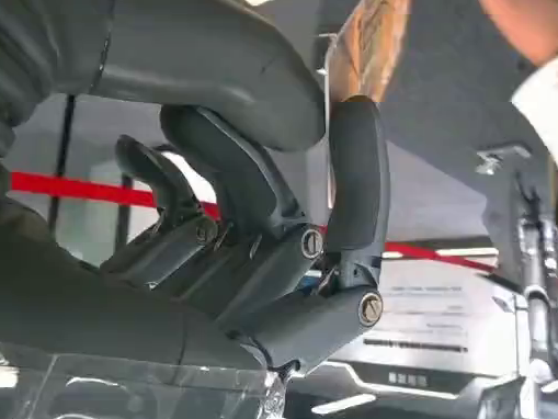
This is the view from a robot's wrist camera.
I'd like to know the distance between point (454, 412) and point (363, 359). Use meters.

1.6

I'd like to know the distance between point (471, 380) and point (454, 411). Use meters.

0.5

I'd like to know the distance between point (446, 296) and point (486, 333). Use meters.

0.8

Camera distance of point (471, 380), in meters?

6.5

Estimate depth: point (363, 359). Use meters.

7.6

